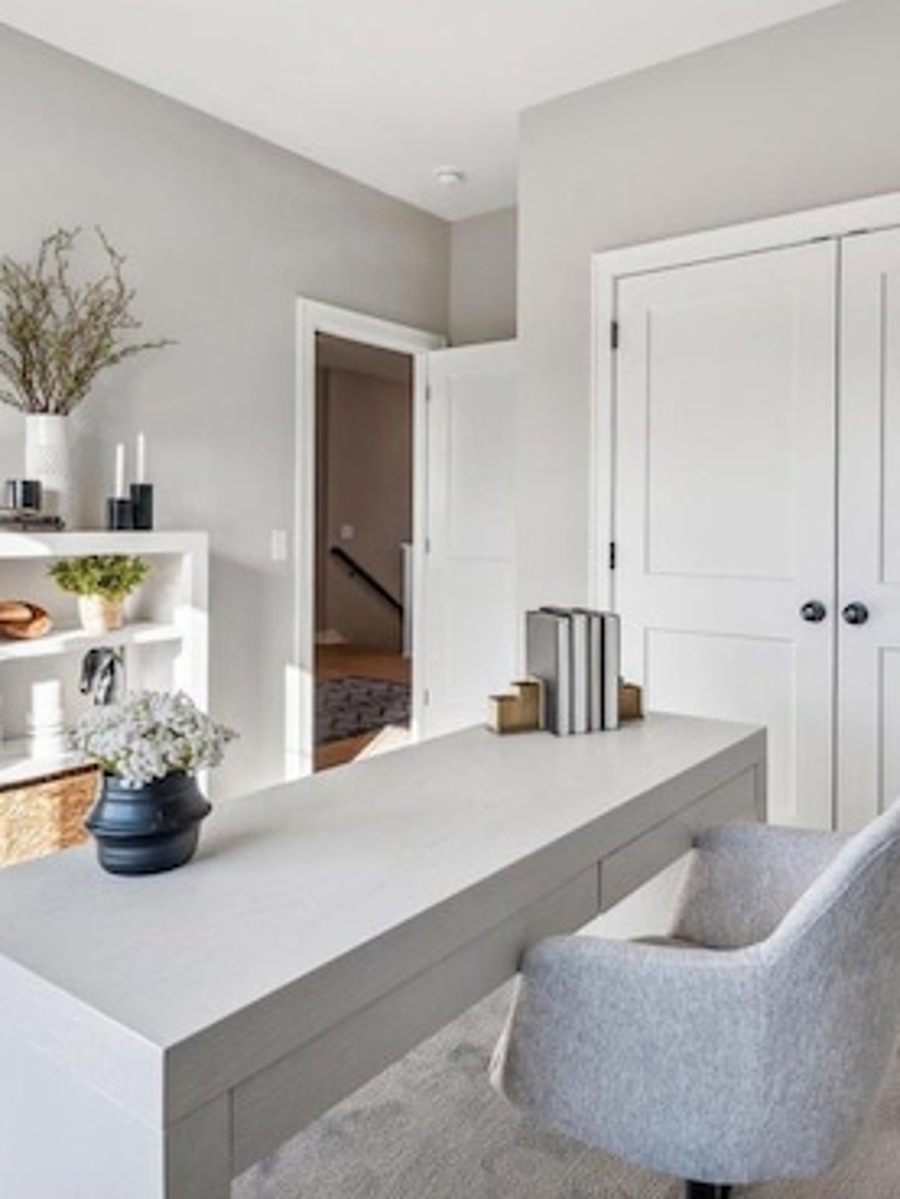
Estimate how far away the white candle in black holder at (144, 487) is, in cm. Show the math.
Endpoints: (141, 431), (144, 530)
True span ≈ 31.8 cm
Span in pixels = sqrt((144 - 141)^2 + (530 - 431)^2) = 99 px
Focal length ≈ 930 px
Distance = focal length * true span / span in pixels = 930 * 31.8 / 99 = 298.7 cm
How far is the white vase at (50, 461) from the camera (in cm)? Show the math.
Endpoints: (45, 413), (47, 515)
True span ≈ 30.4 cm
Span in pixels = sqrt((47 - 45)^2 + (515 - 413)^2) = 102 px
Distance = focal length * true span / span in pixels = 930 * 30.4 / 102 = 277.2 cm
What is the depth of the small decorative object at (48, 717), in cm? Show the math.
Endpoints: (43, 680), (49, 756)
True span ≈ 22.6 cm
Span in pixels = sqrt((49 - 43)^2 + (756 - 680)^2) = 76 px
Distance = focal length * true span / span in pixels = 930 * 22.6 / 76 = 276.6 cm
